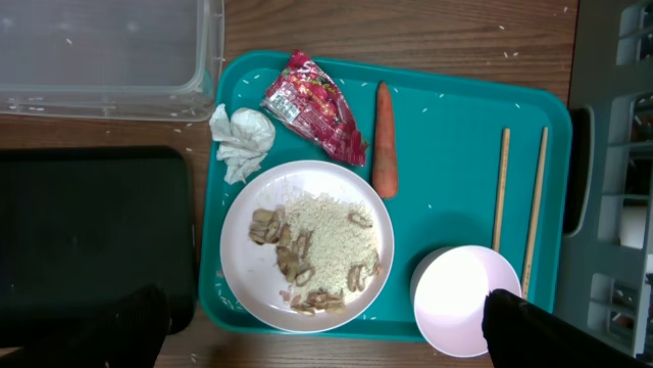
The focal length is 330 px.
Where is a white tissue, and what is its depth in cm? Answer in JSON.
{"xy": [246, 134], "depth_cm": 33.2}
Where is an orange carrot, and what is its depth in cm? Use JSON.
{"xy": [384, 169], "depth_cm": 35.6}
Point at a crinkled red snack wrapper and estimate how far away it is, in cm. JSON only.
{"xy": [304, 101], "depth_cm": 35.2}
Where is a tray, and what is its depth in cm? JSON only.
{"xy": [454, 111], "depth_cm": 38.9}
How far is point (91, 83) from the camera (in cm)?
34.7
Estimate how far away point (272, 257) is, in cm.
36.3
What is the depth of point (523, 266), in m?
0.40
